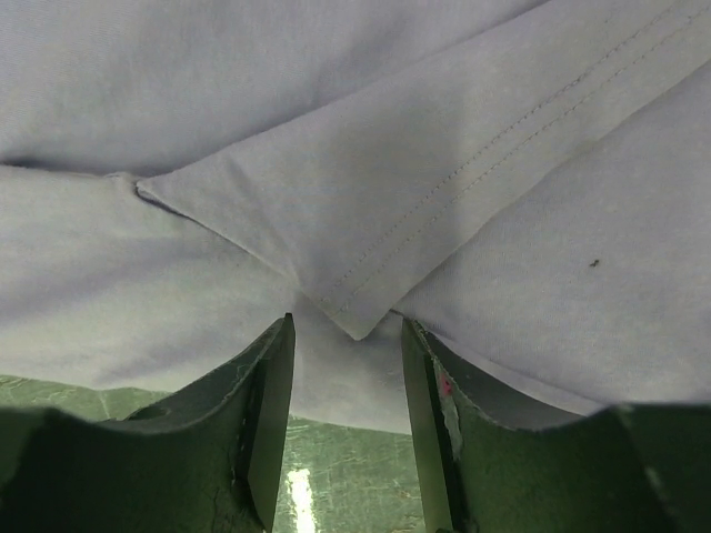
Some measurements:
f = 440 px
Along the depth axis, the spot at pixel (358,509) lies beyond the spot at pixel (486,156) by 0.046 metres.
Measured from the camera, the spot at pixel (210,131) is 0.149 metres away.
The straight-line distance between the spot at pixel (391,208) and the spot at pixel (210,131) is 0.068 metres.
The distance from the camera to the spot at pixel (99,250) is 0.160 metres.
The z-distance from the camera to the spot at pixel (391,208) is 0.147 metres.
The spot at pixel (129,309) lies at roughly 0.164 metres from the camera.
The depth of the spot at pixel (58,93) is 0.151 metres.
